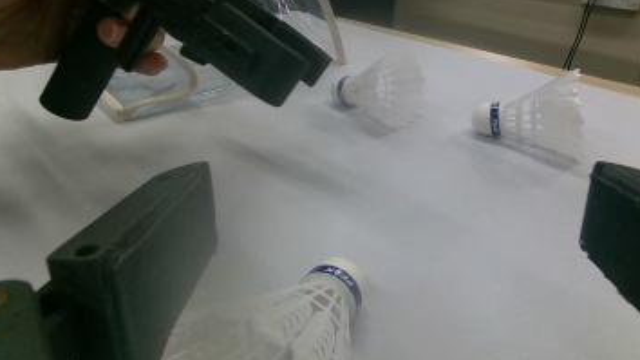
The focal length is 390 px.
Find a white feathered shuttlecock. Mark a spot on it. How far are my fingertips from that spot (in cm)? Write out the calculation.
Where the fingertips would meet: pixel (394, 172), depth ≈ 11.2 cm
White feathered shuttlecock: pixel (537, 120), depth ≈ 27.5 cm
Ahead = object depth - fingertip depth = 27.5 - 11.2 = 16.3 cm
Right of the fingertips ≈ 11.4 cm
Down from the fingertips ≈ -2.7 cm
Straight-line distance = √(ahead² + right² + down²) = √(16.3² + 11.4² + (-2.7)²) = 20.1 cm
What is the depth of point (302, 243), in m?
0.205
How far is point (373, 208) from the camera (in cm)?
23.1
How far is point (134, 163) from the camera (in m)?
0.269
